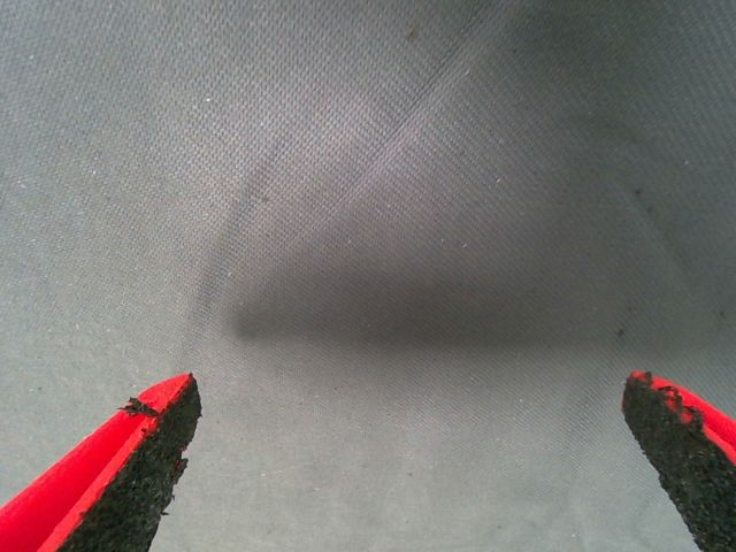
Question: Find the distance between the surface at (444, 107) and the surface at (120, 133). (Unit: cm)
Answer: 6.5cm

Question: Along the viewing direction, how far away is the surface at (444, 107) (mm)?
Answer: 86mm

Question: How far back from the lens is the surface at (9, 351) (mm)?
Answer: 125mm

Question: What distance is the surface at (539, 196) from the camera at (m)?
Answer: 0.097m

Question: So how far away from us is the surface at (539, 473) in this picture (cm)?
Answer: 16.2cm

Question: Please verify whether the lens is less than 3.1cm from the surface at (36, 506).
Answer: no

